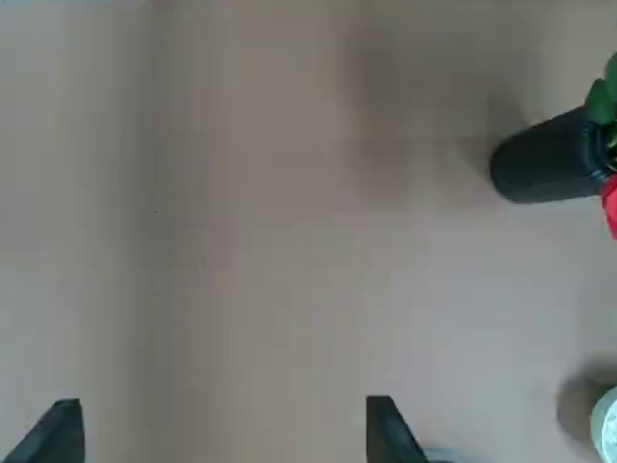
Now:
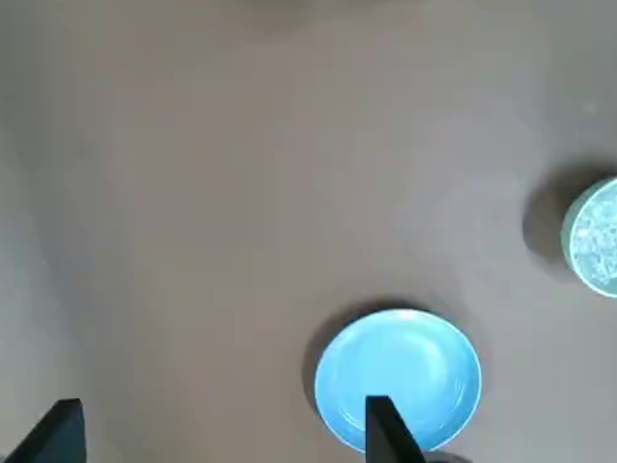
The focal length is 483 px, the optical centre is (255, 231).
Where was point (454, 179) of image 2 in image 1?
[505, 357]
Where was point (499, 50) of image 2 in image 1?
[550, 262]
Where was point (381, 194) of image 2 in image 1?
[444, 358]
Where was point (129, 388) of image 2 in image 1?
out of view
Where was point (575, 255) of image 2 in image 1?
[604, 443]
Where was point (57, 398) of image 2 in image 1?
out of view
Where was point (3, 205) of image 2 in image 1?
[119, 302]
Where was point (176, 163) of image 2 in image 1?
[279, 297]
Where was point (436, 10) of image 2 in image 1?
[505, 223]
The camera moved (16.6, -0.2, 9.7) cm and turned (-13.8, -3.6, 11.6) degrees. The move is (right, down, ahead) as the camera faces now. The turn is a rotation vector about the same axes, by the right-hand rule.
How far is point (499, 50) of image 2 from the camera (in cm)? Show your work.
In image 1: (550, 262)
Lens distortion: small
Without the rotation = (550, 262) rotated by (13.8, 3.6, -11.6) degrees = (591, 76)
Disparity in x = 591 - 499 = 92 px
Pixels from centre = 591 - 255 = 336 px
Depth = (focal length × move right - pixels from centre × move ahead) / disparity = (483 × 16.6 - 336 × 9.7) / 92 = (8017.8 - 3259.2) / 92 = 4758.6 / 92 = 51.7 cm
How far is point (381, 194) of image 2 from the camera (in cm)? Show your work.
In image 1: (444, 358)
Lens distortion: small
Without the rotation = (444, 358) rotated by (13.8, 3.6, -11.6) degrees = (485, 198)
Disparity in x = 485 - 381 = 104 px
Pixels from centre = 485 - 255 = 230 px
Depth = (focal length × move right - pixels from centre × move ahead) / disparity = (483 × 16.6 - 230 × 9.7) / 104 = (8017.8 - 2231) / 104 = 5786.8 / 104 = 55.6 cm
